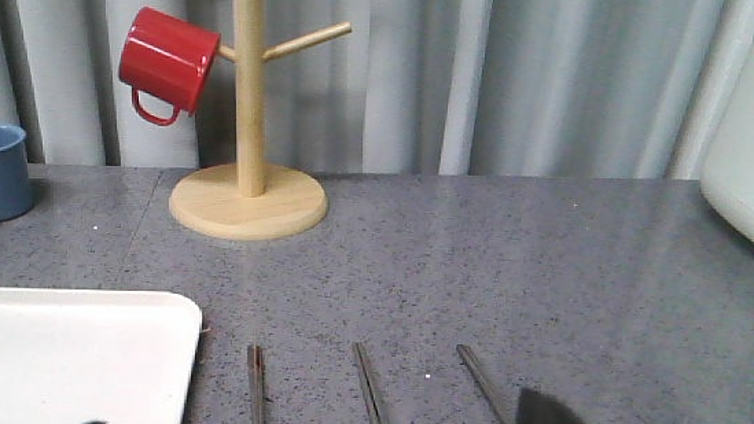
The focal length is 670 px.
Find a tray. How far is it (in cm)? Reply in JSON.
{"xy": [14, 365], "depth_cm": 43.4}
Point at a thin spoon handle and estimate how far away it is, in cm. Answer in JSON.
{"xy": [482, 386], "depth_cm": 43.4}
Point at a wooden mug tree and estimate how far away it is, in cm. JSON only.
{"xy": [247, 91], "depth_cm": 58.1}
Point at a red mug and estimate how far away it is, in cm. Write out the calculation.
Pixel: (166, 61)
Edges: (121, 53), (204, 86)
Span in the image = sqrt((204 - 121)^2 + (86 - 53)^2) = 89 px
True span ≈ 7.0 cm
Depth = focal length * true span / span in the image = 670 * 7.0 / 89 = 52.7 cm
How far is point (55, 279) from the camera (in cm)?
52.3
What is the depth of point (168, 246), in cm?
57.3
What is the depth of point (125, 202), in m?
0.639
